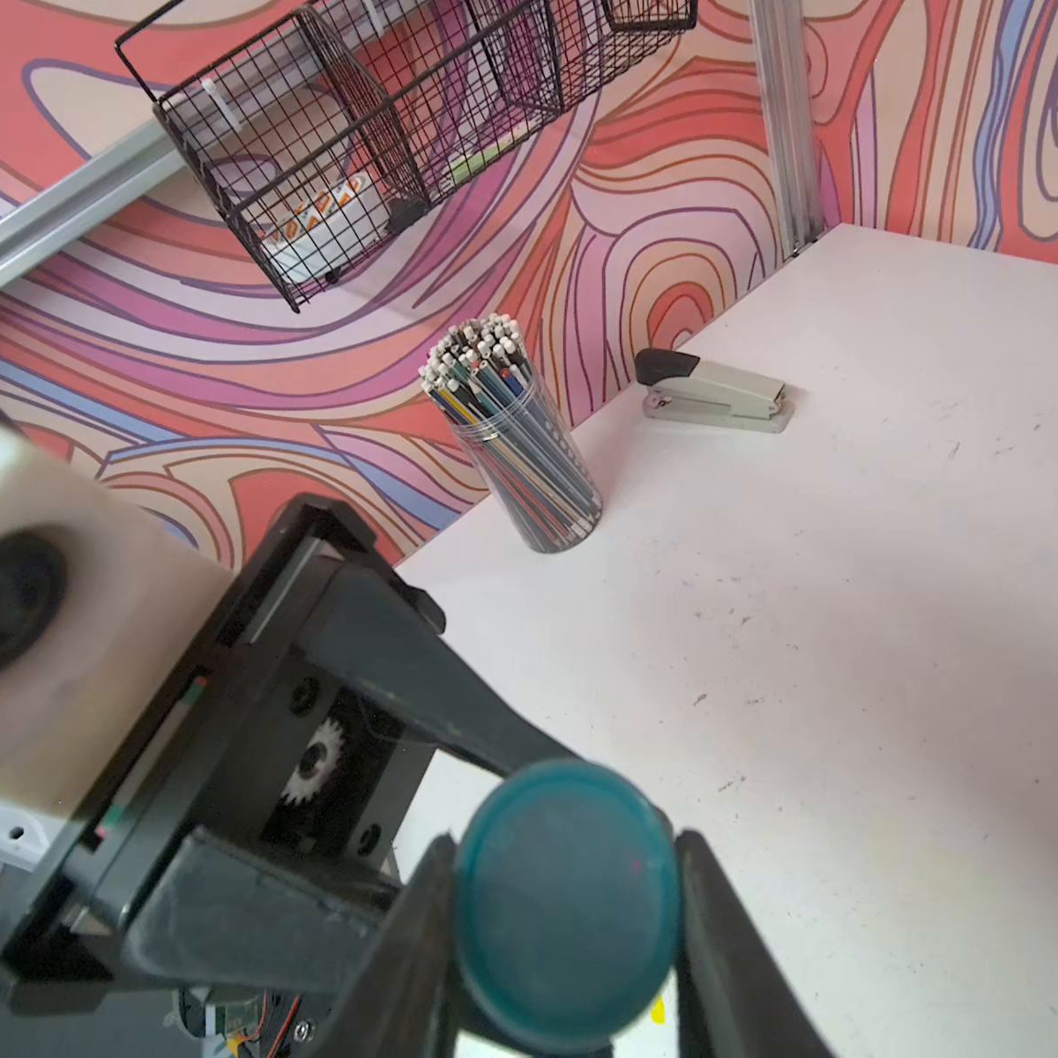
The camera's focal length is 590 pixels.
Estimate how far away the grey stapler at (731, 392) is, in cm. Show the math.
Actual size ~ 14.5 cm
Opposite edges: (639, 381), (789, 400)
Size in pixels = sqrt((789 - 639)**2 + (400 - 381)**2) = 151 px
Depth = focal length * actual size / size in pixels = 590 * 14.5 / 151 = 56.7 cm
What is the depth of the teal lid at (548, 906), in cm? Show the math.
Actual size ~ 3.1 cm
Opposite edges: (456, 906), (680, 906)
Size in pixels = 680 - 456 = 224 px
Depth = focal length * actual size / size in pixels = 590 * 3.1 / 224 = 8.2 cm
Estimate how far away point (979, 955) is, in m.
0.269
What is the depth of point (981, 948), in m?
0.271
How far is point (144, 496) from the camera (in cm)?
56.4
